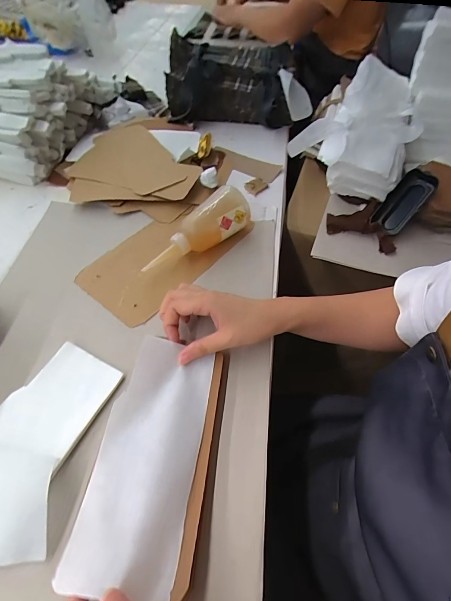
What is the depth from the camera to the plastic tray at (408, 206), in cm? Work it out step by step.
Edges: (428, 173), (382, 228)
Physical size parallel to the image plane: about 11.7 cm
Size in pixels = sqrt((428 - 382)^2 + (228 - 173)^2) = 72 px
Focal length: about 330 px
Distance from the camera = focal length * physical size / size in pixels = 330 * 11.7 / 72 = 53.6 cm
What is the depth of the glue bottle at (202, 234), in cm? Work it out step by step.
Edges: (144, 273), (239, 190)
Physical size parallel to the image plane: about 17.9 cm
Size in pixels = sqrt((239 - 144)^2 + (273 - 190)^2) = 126 px
Distance from the camera = focal length * physical size / size in pixels = 330 * 17.9 / 126 = 46.9 cm
